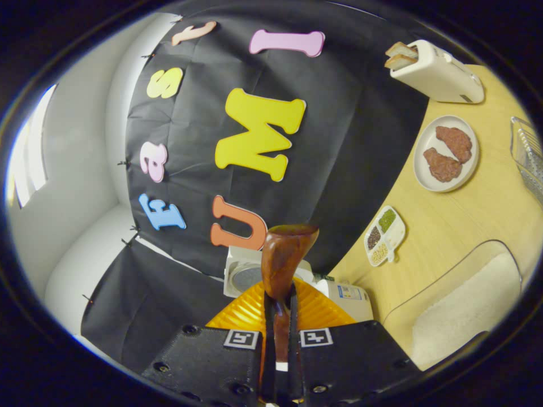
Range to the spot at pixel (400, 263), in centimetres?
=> Roughly 32.6 cm.
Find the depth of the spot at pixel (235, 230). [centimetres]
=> Depth: 82.1 cm.
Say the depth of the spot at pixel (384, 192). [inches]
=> The camera is 22.9 in from the spot at pixel (384, 192).
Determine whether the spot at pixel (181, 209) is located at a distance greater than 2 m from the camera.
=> nope
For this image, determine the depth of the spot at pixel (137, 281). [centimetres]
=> The depth is 81.5 cm.
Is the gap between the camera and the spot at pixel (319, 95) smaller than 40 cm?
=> nope
